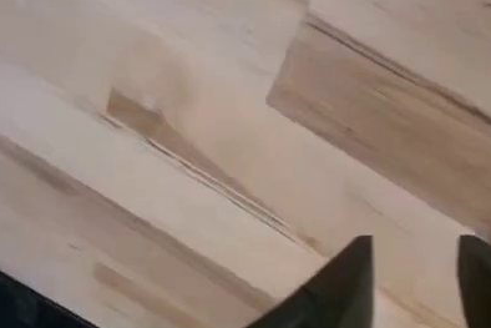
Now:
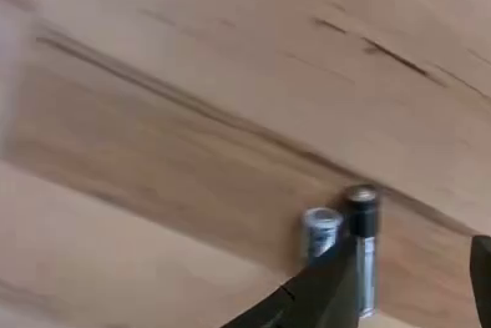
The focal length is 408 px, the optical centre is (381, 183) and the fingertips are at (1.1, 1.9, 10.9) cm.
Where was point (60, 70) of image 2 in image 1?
[315, 44]
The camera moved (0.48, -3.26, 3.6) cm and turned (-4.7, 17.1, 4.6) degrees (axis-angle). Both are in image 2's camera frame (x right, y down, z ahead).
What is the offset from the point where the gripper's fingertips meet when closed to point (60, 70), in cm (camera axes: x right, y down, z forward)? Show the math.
Same point in image 1: (315, 44)
Lens distortion: small
Without the rotation = (315, 44) rotated by (4.7, -17.1, -4.6) degrees = (160, 0)
Shift in x = 160 - 60 = 100 px
Pixels from centre = 160 - 381 = -221 px
Depth = (focal length * move right - pixels from centre * move ahead) / shift = (408 * 0.48 - (-221) * 3.6) / 100 = (195.84 - (-795.6)) / 100 = 991.44 / 100 = 9.9 cm
Right of the camera = (x - centre x) * depth / focal length = (60 - 381) * 9.9 / 408 = -7.8 cm
Down from the camera = (y - centre y) * depth / focal length = (70 - 183) * 9.9 / 408 = -2.7 cm
From the fingertips = (right, down, depth) - fingertips = (-7.8, -2.7, 9.9) - (1.1, 1.9, 10.9) = (-8.9, -4.6, -1.0) cm
Is that point where the fingertips would close? no
